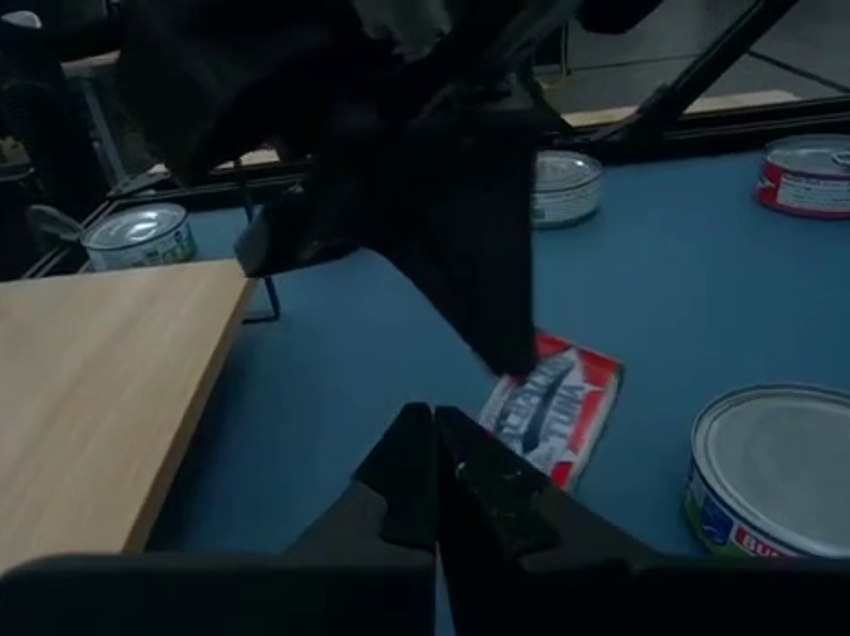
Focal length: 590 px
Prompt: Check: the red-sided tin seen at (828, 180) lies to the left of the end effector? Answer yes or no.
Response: No

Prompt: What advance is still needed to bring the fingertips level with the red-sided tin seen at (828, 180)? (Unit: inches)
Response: 12.3 inches

